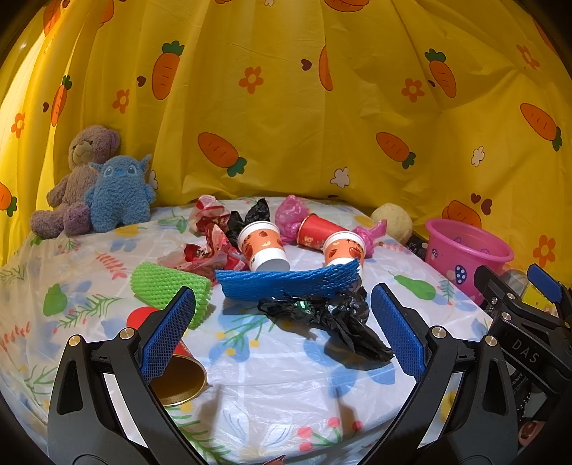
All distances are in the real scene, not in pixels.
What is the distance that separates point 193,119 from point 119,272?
1.375 ft

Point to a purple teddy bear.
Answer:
[79, 179]

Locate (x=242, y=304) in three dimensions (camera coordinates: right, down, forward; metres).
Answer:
(-0.053, 0.100, 0.271)

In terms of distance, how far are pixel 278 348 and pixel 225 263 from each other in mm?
147

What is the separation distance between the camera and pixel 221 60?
1.503 feet

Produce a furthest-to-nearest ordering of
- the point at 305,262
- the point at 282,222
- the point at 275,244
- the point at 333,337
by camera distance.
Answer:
the point at 282,222, the point at 305,262, the point at 275,244, the point at 333,337

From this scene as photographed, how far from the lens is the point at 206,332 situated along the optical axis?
0.716ft

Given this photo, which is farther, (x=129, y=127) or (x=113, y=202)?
(x=129, y=127)

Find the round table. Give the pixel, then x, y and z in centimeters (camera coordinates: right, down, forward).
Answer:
[279,386], at (-0.3, 14.9, 16.5)

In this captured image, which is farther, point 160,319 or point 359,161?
point 359,161

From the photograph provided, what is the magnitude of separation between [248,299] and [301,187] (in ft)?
1.39

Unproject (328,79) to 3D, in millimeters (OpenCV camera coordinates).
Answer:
(114, -369, 441)

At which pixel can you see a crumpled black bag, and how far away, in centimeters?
(333, 315), 21.7 centimeters

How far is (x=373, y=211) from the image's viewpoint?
682mm

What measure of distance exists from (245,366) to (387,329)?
0.16 meters

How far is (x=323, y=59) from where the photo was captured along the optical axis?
41.2cm

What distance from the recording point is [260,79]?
483 millimetres

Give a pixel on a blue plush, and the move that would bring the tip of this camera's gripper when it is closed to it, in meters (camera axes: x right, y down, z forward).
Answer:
[120, 193], offset (-0.387, -0.117, 0.278)

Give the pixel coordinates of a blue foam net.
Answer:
(290, 283)

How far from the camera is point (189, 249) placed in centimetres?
30.2

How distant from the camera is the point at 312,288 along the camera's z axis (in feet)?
0.82

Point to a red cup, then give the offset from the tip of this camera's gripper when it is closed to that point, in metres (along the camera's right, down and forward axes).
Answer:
(316, 231), offset (0.063, -0.029, 0.269)

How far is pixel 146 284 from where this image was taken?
235 millimetres
